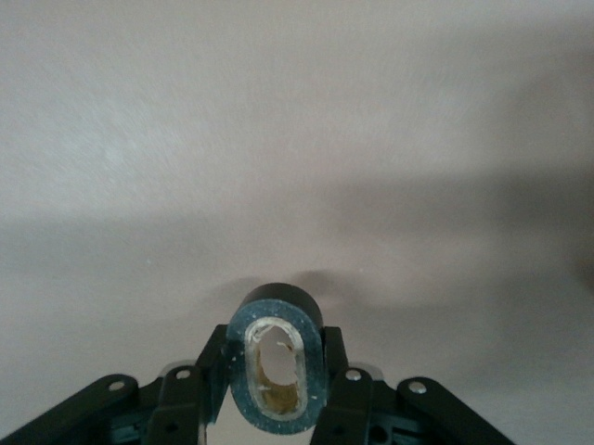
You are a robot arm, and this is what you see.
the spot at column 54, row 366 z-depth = 0.192 metres
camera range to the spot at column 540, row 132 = 0.169 metres
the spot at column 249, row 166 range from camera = 0.174 metres
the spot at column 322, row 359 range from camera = 0.138 metres
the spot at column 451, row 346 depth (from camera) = 0.186 metres
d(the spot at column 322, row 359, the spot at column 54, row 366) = 0.153 metres
